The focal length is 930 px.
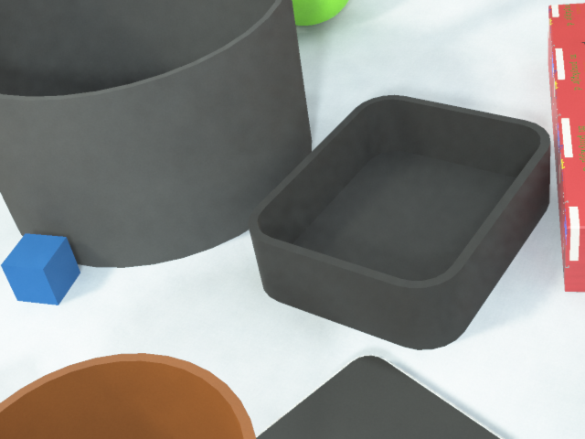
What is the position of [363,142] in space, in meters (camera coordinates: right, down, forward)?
(0.035, -0.038, 0.462)

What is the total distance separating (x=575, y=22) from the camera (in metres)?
0.483

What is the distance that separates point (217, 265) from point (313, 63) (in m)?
0.184

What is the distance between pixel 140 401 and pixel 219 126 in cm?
16.4

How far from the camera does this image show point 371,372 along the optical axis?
354mm

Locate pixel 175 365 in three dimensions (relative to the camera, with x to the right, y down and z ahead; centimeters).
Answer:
(-3.3, 4.1, 26.0)

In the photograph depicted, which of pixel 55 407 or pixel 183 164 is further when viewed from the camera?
pixel 183 164

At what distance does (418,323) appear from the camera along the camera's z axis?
36.1 cm

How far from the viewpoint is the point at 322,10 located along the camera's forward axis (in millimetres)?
579

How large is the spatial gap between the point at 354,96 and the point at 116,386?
29.6 cm

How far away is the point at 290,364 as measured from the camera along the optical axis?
1.232 feet

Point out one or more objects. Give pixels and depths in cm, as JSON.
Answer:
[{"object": "tray", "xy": [404, 219], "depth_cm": 43.1}, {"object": "block", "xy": [41, 269], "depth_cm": 41.3}]

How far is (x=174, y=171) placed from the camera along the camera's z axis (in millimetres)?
409

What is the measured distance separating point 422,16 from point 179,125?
0.251 metres

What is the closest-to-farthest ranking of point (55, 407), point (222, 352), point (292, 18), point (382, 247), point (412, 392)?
point (55, 407), point (412, 392), point (222, 352), point (382, 247), point (292, 18)

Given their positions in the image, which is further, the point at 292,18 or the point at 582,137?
the point at 292,18

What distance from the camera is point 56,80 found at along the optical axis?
531mm

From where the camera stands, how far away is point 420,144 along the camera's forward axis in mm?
465
